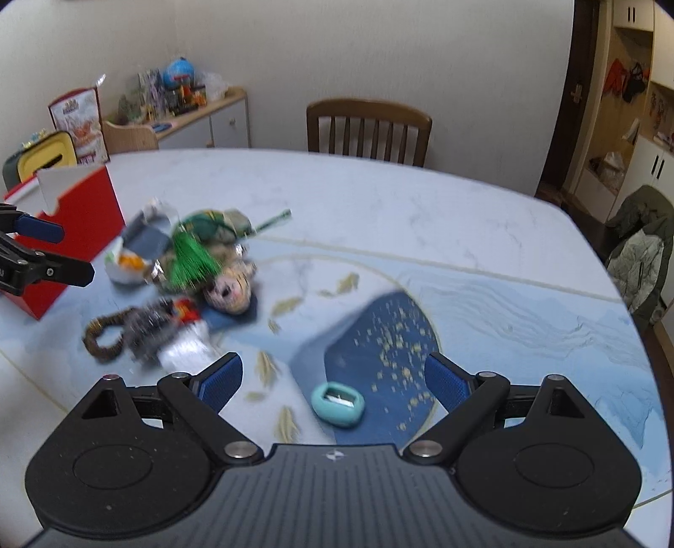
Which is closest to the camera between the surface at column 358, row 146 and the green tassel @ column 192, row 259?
green tassel @ column 192, row 259
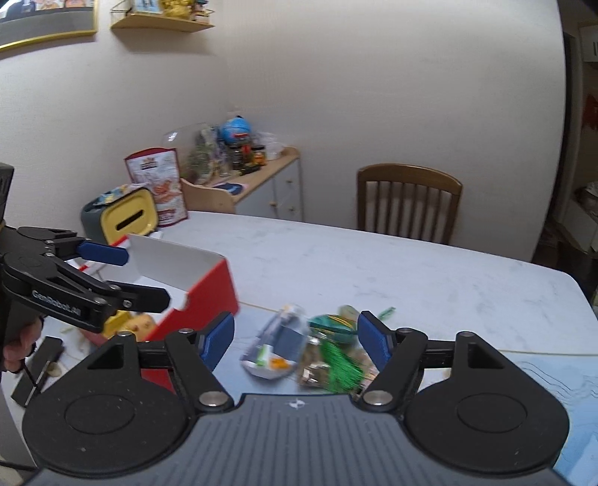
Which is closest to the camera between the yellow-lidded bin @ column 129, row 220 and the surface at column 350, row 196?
yellow-lidded bin @ column 129, row 220
